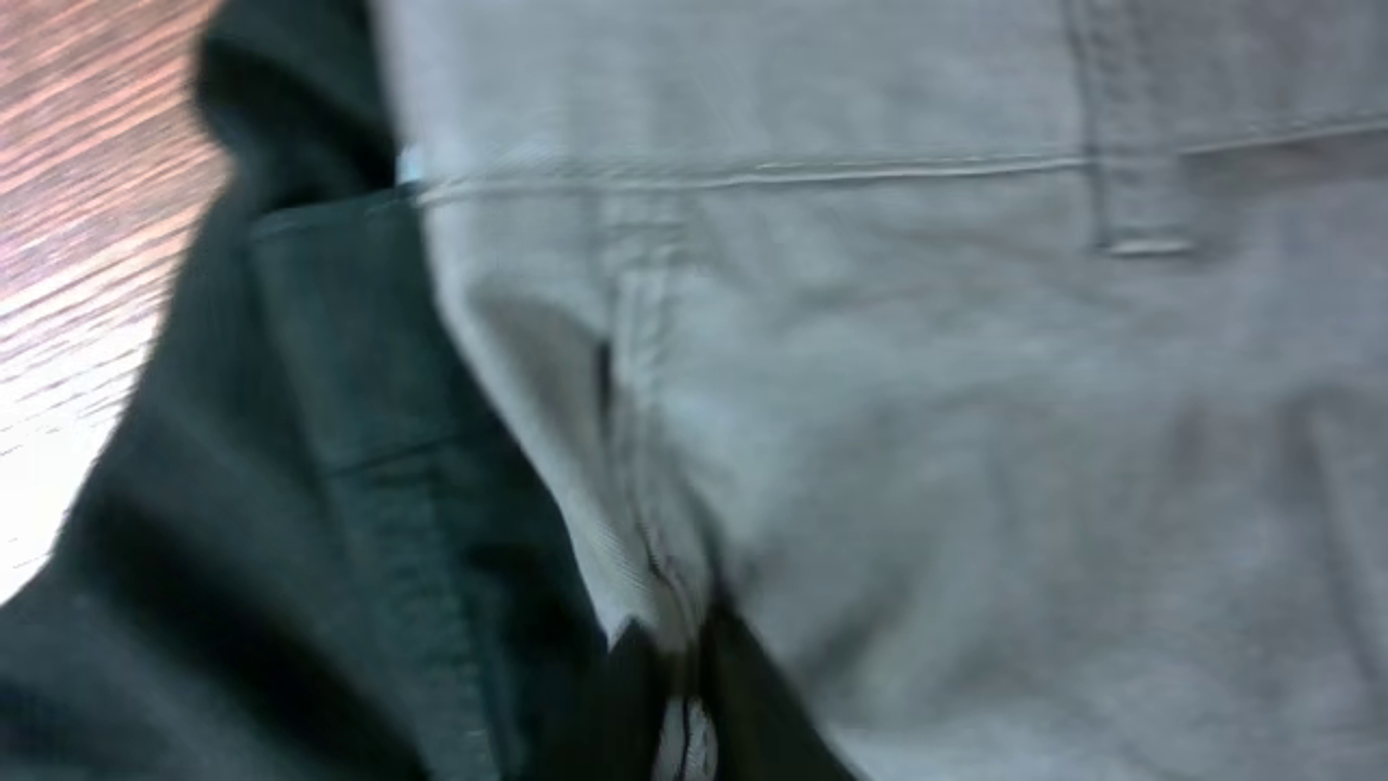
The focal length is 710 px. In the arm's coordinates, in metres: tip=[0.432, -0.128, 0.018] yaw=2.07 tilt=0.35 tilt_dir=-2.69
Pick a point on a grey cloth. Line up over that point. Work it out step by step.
Grey cloth: at (914, 270)
Spot straight below the gripper: (685, 646)
Offset right in the picture ≈ 0.034 m
Offset up in the picture ≈ 0.052 m
Picture right, in the arm's axes = (cos(yaw), sin(yaw)) = (cos(2.07), sin(2.07)) = (-0.479, 0.878)
Picture up, in the arm's axes = (-sin(yaw), cos(yaw)) = (-0.878, -0.479)
Move = offset right × picture right + offset up × picture up = 0.034 × (-0.479, 0.878) + 0.052 × (-0.878, -0.479) = (-0.062, 0.005) m
Target = tip + move = (0.432, -0.128) + (-0.062, 0.005) = (0.370, -0.123) m
Distance to move = √((-0.062)² + 0.005²) = 0.062 m
Already lined up (within 0.02 m)? 0.062 ≥ 0.02, so no
